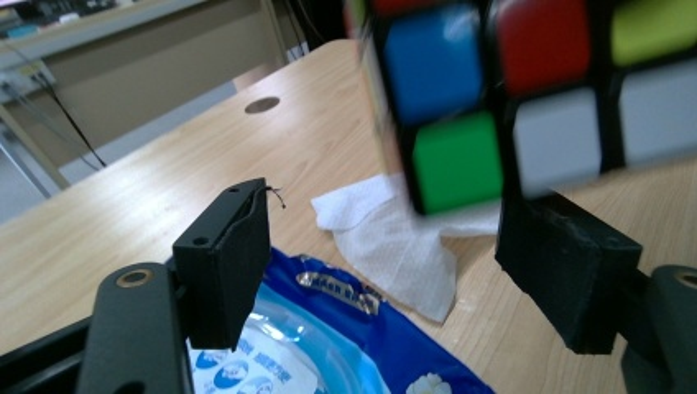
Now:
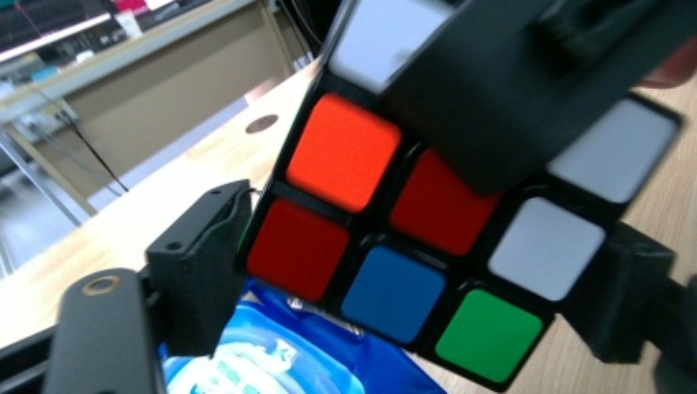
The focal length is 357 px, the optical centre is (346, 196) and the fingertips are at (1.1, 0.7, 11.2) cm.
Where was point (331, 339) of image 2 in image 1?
[341, 317]
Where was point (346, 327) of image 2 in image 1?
[356, 305]
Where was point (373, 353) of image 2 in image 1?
[388, 331]
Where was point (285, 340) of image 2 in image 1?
[295, 315]
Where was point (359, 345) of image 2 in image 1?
[369, 324]
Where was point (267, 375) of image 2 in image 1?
[278, 344]
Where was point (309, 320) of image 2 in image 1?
[318, 298]
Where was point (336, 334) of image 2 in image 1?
[346, 313]
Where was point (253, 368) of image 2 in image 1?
[264, 338]
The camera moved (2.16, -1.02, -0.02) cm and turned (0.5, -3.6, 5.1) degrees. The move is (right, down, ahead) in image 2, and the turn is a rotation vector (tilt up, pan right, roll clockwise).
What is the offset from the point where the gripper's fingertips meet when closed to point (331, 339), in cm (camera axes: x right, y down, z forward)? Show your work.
In image 1: (341, 317)
Lens distortion: small
With the camera's turn undone = (341, 317) rotated by (-0.5, 3.6, -5.1) degrees = (374, 320)
Shift in x = 374 - 331 = 43 px
Pixels from centre = 374 - 346 = 28 px
Depth = (focal length * move right - pixels from centre * move ahead) / shift = (357 * 2.16 - 28 * (-0.02)) / 43 = (771.12 - (-0.56)) / 43 = 771.68 / 43 = 17.9 cm
Right of the camera = (x - centre x) * depth / focal length = (331 - 346) * 17.9 / 357 = -0.8 cm
Down from the camera = (y - centre y) * depth / focal length = (339 - 196) * 17.9 / 357 = 7.2 cm
From the fingertips = (right, down, depth) - fingertips = (-0.8, 7.2, 17.9) - (1.1, 0.7, 11.2) = (-1.9, 6.5, 6.7) cm
Would the fingertips close on that exact spot? no
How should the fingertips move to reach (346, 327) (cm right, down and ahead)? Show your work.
In image 1: (356, 305)
Lens distortion: small
With the camera's turn undone = (356, 305) rotated by (-0.5, 3.6, -5.1) degrees = (388, 307)
Shift in x = 388 - 346 = 42 px
Pixels from centre = 388 - 346 = 42 px
Depth = (focal length * move right - pixels from centre * move ahead) / shift = (357 * 2.16 - 42 * (-0.02)) / 42 = (771.12 - (-0.84)) / 42 = 771.96 / 42 = 18.4 cm
Right of the camera = (x - centre x) * depth / focal length = (346 - 346) * 18.4 / 357 = 0.0 cm
Down from the camera = (y - centre y) * depth / focal length = (327 - 196) * 18.4 / 357 = 6.8 cm
From the fingertips = (right, down, depth) - fingertips = (0.0, 6.8, 18.4) - (1.1, 0.7, 11.2) = (-1.1, 6.1, 7.2) cm
Would the fingertips close on that exact spot? no
